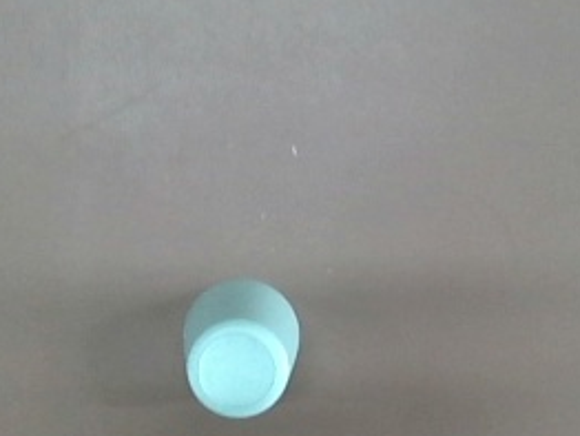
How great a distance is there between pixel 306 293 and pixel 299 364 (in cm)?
4.7

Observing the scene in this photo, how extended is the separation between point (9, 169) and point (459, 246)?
0.289 metres

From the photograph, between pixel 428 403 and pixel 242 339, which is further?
pixel 428 403

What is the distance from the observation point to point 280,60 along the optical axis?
536mm

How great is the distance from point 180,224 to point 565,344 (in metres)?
0.262

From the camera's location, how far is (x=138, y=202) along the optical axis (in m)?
0.542

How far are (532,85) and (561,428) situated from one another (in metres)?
0.226

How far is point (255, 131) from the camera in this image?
540 mm

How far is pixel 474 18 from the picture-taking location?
53.7cm

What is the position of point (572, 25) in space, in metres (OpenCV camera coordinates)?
(0.175, -0.119, 0.539)

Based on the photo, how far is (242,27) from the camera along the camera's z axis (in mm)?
533

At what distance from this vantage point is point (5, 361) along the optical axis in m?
0.550

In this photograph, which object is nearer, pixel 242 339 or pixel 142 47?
pixel 242 339

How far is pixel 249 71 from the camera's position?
1.758 ft

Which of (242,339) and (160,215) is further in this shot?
(160,215)

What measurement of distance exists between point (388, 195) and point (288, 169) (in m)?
0.065

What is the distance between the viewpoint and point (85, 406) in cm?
55.5

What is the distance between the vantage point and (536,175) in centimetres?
54.8

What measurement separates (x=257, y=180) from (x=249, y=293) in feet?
0.237

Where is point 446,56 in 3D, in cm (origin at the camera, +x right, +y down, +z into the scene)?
(9.7, -10.0, 53.8)

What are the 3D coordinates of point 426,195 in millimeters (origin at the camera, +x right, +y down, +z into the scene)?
(86, -14, 547)
